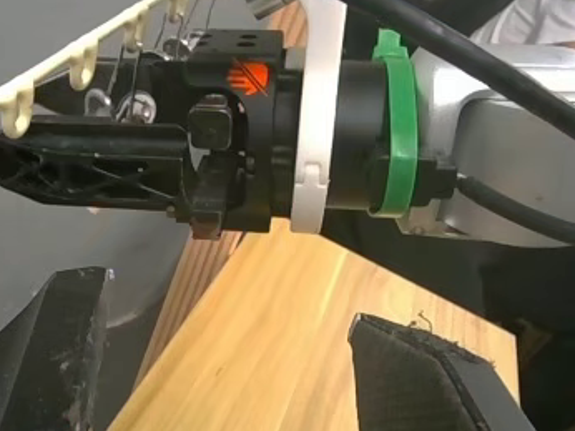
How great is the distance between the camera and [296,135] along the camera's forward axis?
0.207m

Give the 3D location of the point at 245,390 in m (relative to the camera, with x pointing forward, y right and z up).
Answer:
(0.477, -0.031, -0.129)

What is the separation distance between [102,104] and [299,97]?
6.2 centimetres

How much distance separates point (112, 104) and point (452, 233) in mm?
121

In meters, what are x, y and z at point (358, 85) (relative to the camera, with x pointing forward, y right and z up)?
(0.210, 0.021, 0.039)

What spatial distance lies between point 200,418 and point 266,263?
195 mm

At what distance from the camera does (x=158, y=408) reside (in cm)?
44.5

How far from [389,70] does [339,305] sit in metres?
0.380

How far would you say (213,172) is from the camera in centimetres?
20.6

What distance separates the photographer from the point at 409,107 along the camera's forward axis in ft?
0.692

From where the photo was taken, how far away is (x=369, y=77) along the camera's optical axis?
0.213 meters

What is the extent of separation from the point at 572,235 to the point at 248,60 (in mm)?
110

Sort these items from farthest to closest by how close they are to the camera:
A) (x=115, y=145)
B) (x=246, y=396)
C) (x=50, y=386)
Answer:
(x=246, y=396) > (x=115, y=145) > (x=50, y=386)

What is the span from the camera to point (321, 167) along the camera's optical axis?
207 mm

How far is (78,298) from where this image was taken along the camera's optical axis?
0.265 ft

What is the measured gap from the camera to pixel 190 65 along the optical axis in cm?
20.8

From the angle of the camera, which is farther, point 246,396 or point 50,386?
point 246,396

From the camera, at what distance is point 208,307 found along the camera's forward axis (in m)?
0.549

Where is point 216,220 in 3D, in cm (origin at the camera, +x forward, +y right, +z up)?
(20.8, -2.3, -0.2)

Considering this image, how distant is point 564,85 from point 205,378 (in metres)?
0.336

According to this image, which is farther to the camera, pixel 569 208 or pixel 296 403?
pixel 296 403

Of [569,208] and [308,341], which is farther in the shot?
[308,341]

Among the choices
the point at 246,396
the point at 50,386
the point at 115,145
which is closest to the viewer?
the point at 50,386
